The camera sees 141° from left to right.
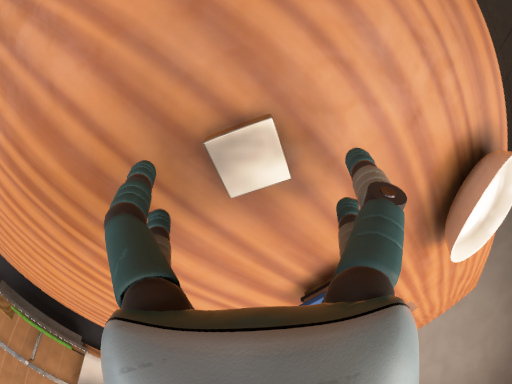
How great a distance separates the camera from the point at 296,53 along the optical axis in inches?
4.44

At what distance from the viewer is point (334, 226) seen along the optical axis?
0.648 feet

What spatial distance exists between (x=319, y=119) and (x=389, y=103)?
0.063 m

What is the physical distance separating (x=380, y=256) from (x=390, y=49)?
15.4cm

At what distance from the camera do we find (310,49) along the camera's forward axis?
0.111m

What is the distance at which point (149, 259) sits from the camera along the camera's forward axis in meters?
0.050

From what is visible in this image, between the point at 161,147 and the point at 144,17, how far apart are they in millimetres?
99

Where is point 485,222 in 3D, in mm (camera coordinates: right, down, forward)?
(379, 50, 187)

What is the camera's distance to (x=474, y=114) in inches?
5.04

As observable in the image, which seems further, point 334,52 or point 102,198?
point 102,198

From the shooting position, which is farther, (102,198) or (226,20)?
(102,198)

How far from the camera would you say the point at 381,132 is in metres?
0.144

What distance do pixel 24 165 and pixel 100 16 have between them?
0.194 m

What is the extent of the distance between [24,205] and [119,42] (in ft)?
0.899

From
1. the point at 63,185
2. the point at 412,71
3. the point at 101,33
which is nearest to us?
the point at 101,33

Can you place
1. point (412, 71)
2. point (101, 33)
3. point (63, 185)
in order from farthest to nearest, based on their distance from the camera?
point (63, 185) → point (412, 71) → point (101, 33)

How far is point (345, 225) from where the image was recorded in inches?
4.45

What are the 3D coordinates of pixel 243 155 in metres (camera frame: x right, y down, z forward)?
(-0.008, -0.025, 0.139)

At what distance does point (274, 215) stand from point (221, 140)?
3.36 inches

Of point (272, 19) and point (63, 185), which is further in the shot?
point (63, 185)

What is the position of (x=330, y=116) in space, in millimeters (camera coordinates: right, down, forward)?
(54, -55, 137)

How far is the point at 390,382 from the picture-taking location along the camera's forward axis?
0.019 m

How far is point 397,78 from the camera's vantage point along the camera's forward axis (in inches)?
4.68
